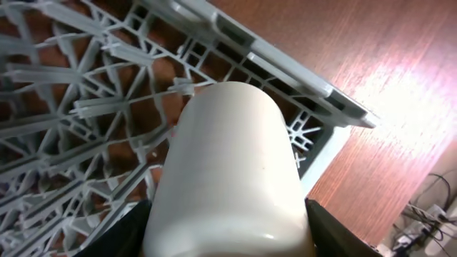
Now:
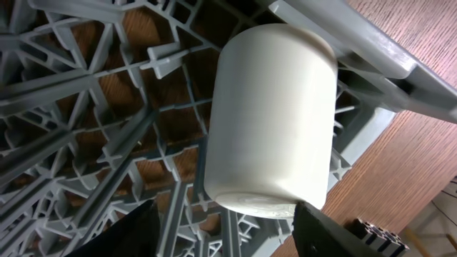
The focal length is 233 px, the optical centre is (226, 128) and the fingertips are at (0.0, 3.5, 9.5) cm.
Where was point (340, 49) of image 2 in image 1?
[294, 83]
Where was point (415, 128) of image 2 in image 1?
[373, 147]
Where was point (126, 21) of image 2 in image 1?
[155, 65]
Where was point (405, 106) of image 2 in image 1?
[349, 122]
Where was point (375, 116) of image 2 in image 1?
[335, 133]
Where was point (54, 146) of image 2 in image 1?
[91, 152]
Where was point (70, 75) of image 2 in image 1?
[111, 99]
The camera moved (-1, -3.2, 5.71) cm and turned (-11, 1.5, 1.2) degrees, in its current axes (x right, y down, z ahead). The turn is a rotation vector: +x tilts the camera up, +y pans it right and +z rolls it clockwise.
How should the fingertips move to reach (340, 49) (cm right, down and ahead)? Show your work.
Same point in image 1: (294, 83)
Lens distortion: small
With the camera's turn undone = (294, 83) rotated by (11, -1.5, -1.2) degrees = (290, 33)
Parallax in x = 290 − 340 = -50 px
Pixels from centre = 290 − 226 = 64 px
Depth = (focal length × move right − pixels from centre × move ahead) / parallax = (233 × (-1) − 64 × 5.71) / (-50) = (-233 − 365.44) / (-50) = -598.44 / (-50) = 12.0 cm
Right of the camera = (x − centre x) × depth / focal length = (340 − 226) × 12.0 / 233 = 5.9 cm
Down from the camera = (y − centre y) × depth / focal length = (49 − 128) × 12.0 / 233 = -4.1 cm
From the fingertips = (right, down, depth) − fingertips = (5.9, -4.1, 12.0) − (0.0, 3.5, 9.5) = (5.9, -7.6, 2.5) cm
Between the fingers? no
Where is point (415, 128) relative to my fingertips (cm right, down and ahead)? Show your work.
Same point in image 1: (373, 147)
Lens distortion: small
With the camera's turn undone = (373, 147) rotated by (11, -1.5, -1.2) degrees = (365, 99)
Parallax in x = 365 − 415 = -50 px
Pixels from centre = 365 − 226 = 139 px
Depth = (focal length × move right − pixels from centre × move ahead) / parallax = (233 × (-1) − 139 × 5.71) / (-50) = (-233 − 793.69) / (-50) = -1026.69 / (-50) = 20.5 cm
Right of the camera ≈ 16.9 cm
Down from the camera ≈ 0.0 cm
From the fingertips = (right, down, depth) − fingertips = (16.9, 0.0, 20.5) − (0.0, 3.5, 9.5) = (16.9, -3.5, 11.0) cm
Between the fingers? no
